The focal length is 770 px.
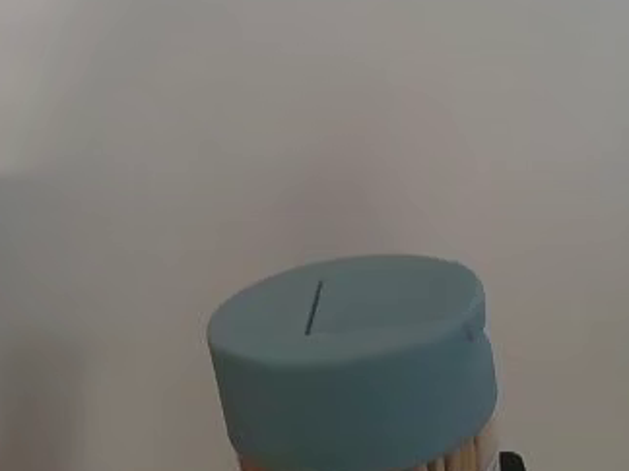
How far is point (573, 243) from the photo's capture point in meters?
0.396

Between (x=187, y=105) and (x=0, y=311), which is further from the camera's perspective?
(x=0, y=311)

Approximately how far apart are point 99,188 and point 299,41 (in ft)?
0.484

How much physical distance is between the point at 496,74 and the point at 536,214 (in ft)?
0.250

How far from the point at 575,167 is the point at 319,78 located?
14.4cm

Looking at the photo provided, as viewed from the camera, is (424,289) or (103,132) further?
(103,132)

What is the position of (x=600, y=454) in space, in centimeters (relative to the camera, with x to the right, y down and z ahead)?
(15.9, 12.2, 41.2)

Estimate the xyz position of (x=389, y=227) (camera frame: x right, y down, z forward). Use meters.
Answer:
(0.042, -0.004, 0.420)

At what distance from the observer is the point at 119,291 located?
1.532 ft

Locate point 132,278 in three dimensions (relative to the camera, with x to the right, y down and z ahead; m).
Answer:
(-0.107, 0.026, 0.463)

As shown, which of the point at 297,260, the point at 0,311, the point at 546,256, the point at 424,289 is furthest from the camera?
the point at 0,311

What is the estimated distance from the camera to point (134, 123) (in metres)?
0.446

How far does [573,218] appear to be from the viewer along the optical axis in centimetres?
39.4

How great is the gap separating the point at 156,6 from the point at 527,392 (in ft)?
0.974

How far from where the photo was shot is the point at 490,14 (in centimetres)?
38.7

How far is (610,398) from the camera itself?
1.329ft

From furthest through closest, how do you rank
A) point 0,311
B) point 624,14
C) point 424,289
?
point 0,311, point 624,14, point 424,289

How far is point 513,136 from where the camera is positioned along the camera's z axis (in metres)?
0.395

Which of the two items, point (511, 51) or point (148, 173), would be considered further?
point (148, 173)

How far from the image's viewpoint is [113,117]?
44.8 cm

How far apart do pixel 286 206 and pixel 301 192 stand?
0.47 inches

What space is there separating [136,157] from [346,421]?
367 millimetres

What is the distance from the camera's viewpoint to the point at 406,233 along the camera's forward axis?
0.418 metres
